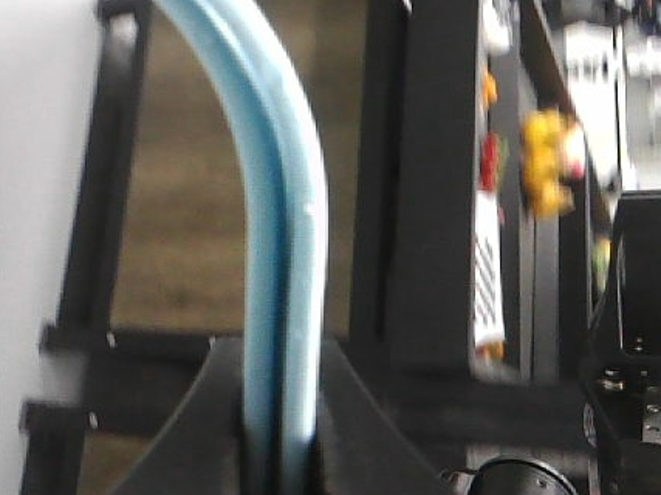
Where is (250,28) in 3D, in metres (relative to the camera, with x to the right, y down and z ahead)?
(-0.009, -0.025, 0.086)

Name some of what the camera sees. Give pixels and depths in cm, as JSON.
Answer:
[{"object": "thin light blue handle", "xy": [290, 217], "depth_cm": 9.2}]

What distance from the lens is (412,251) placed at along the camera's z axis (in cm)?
103.7

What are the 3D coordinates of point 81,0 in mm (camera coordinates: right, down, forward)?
(-477, -473, 1404)

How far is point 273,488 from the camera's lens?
0.091m

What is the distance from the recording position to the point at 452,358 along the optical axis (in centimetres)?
96.5

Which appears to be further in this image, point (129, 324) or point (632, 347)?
point (129, 324)

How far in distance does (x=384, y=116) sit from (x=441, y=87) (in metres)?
0.100

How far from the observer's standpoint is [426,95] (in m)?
1.073

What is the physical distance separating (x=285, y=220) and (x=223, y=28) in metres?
0.024

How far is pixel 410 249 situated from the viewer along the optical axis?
40.95 inches

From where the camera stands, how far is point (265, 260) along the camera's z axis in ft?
0.307

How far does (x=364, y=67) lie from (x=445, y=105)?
0.628 ft

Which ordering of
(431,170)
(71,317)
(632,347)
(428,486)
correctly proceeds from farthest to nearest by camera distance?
(71,317), (431,170), (632,347), (428,486)

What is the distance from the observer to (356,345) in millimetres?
1060

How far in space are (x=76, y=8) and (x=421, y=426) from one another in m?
0.982

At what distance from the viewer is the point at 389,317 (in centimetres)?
103.0

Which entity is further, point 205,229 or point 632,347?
point 205,229
